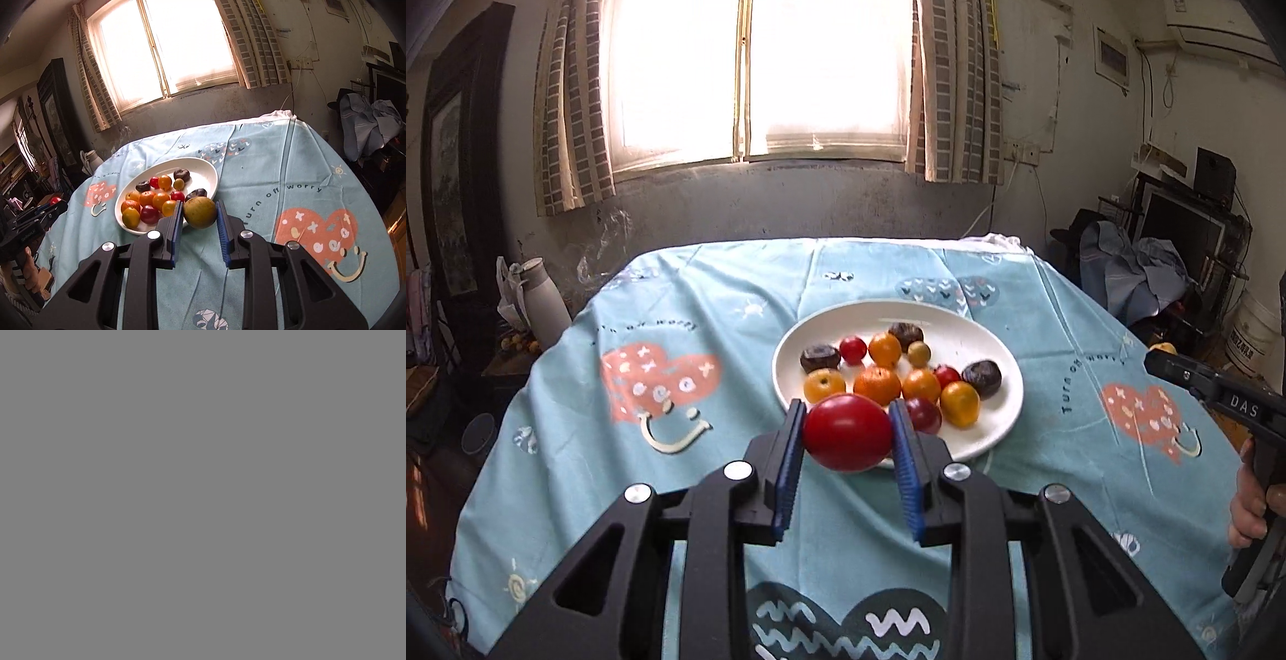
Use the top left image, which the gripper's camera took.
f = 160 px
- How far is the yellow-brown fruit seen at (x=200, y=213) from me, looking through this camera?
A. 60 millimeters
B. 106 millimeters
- B
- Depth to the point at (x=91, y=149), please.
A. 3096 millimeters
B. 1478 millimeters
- B
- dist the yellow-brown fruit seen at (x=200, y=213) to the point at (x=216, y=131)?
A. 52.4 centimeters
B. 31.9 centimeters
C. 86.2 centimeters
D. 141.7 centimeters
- A
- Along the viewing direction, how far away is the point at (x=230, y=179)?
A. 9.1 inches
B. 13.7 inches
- B
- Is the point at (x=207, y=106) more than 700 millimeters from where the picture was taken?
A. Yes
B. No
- A
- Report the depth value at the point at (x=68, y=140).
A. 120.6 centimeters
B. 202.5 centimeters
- A
